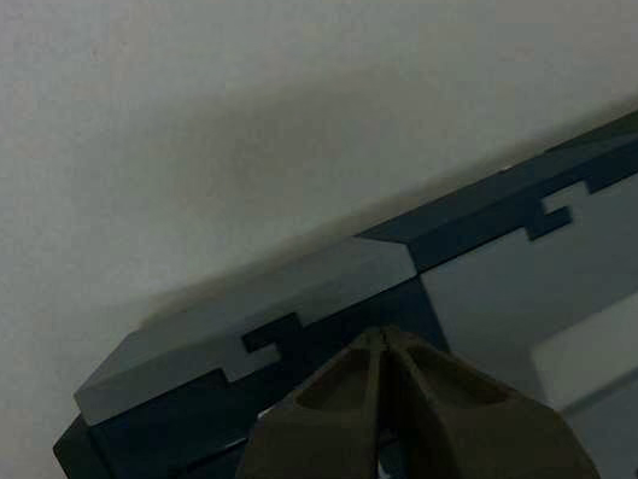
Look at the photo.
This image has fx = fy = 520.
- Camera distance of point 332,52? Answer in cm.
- 23.7 centimetres.
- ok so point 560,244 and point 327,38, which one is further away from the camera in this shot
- Point 327,38.
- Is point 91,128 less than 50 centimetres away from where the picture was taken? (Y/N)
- Y.
